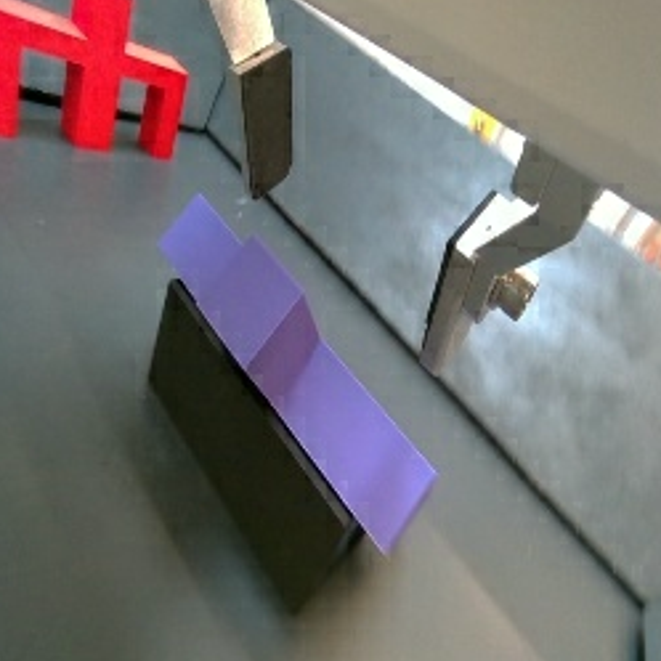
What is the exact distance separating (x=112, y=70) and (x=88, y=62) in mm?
19

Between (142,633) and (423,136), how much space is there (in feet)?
1.423

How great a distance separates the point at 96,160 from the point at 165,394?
22.1cm

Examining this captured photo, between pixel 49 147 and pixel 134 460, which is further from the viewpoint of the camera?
pixel 49 147

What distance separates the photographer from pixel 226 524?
188 mm

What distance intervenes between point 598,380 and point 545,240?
1.058ft

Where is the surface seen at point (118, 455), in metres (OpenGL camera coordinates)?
(-0.096, -0.042, -0.184)

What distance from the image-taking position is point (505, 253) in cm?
9.8

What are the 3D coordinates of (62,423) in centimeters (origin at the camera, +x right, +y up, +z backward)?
(-12.0, -3.1, -18.0)

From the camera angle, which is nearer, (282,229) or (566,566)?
(566,566)

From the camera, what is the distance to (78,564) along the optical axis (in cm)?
14.8

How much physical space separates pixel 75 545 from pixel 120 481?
0.028m

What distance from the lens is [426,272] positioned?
408mm

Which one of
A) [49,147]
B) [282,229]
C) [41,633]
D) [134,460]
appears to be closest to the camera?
[41,633]

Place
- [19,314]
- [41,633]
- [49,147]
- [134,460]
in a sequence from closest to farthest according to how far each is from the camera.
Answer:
[41,633]
[134,460]
[19,314]
[49,147]

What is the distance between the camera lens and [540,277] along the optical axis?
39.2cm

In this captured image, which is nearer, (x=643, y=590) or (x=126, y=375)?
(x=126, y=375)

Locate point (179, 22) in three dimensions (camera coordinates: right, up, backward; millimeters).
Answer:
(-177, 270, -479)

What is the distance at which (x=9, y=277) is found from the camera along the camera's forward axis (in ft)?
0.716

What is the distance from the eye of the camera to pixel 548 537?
305mm

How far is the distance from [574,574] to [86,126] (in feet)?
1.501

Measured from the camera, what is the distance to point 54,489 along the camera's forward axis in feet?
0.526

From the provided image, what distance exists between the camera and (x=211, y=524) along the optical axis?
18.4 cm
